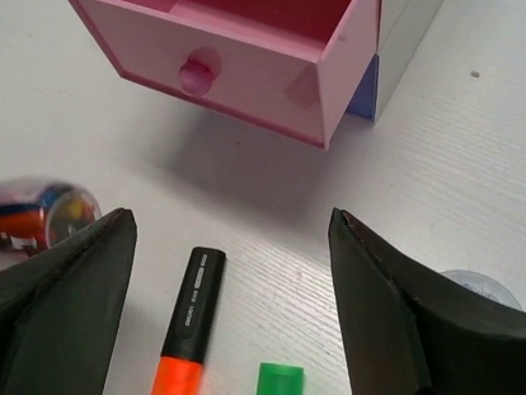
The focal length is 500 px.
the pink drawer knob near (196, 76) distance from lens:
26.2 centimetres
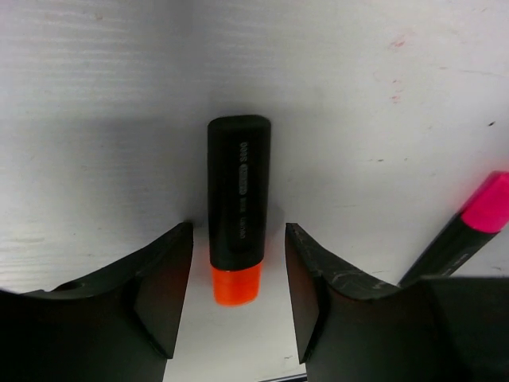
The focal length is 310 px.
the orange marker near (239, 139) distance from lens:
11.3 centimetres
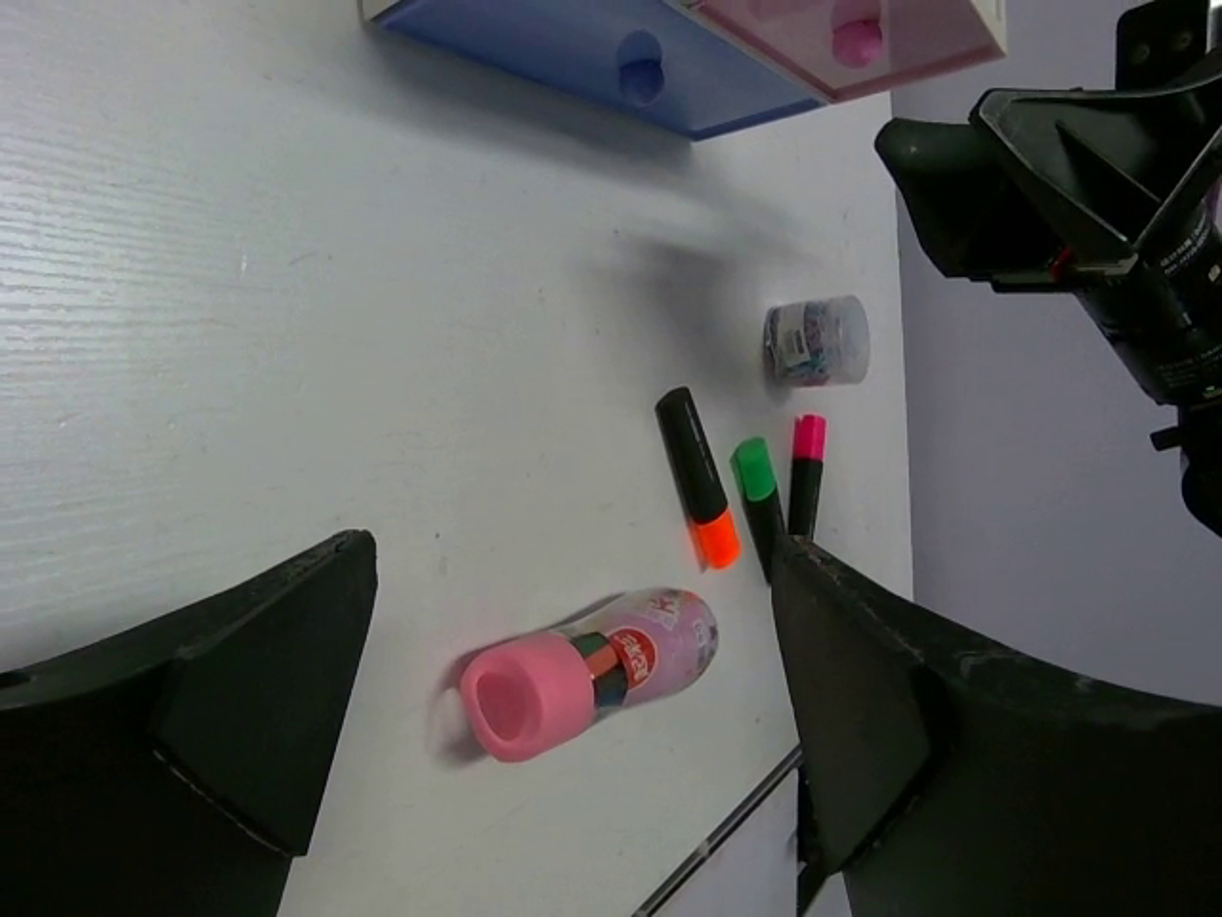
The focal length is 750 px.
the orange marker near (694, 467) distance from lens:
40.6 centimetres
